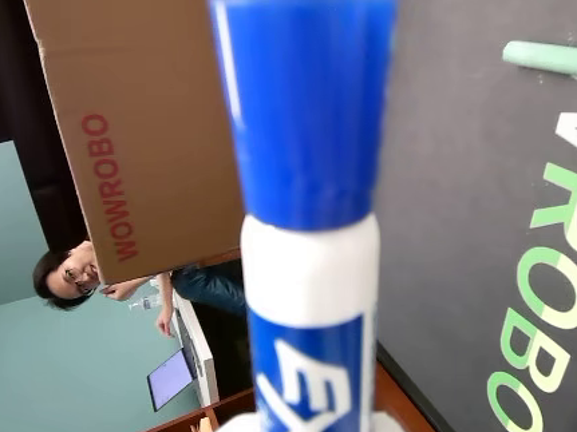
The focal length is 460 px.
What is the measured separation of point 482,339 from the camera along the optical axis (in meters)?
0.257

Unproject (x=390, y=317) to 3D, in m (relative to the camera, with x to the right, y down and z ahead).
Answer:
(0.078, 0.078, 0.350)

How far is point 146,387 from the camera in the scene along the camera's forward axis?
1916 millimetres

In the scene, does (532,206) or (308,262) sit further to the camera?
(532,206)

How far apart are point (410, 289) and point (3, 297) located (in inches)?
102.02

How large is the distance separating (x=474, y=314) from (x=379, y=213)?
10.3 cm

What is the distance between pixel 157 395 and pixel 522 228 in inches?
63.44

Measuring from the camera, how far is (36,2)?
1.213 ft

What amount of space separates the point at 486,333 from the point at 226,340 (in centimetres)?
180.8

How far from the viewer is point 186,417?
1410 mm

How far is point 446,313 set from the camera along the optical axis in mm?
284

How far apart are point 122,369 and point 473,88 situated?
2052 mm

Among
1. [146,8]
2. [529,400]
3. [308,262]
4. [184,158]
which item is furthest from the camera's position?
[184,158]

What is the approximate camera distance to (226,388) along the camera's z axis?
1.848 metres

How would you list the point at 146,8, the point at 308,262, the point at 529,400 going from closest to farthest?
the point at 308,262
the point at 529,400
the point at 146,8

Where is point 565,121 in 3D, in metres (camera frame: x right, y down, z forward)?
(0.114, -0.039, 0.182)

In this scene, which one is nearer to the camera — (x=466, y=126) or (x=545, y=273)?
(x=545, y=273)

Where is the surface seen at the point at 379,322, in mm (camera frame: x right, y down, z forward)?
(73, 86, 368)

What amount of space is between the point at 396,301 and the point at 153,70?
0.286 meters

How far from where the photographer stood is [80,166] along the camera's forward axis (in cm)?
43.5

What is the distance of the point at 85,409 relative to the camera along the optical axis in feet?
6.064

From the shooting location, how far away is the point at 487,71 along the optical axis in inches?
8.43

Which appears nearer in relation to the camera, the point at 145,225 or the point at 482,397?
the point at 482,397
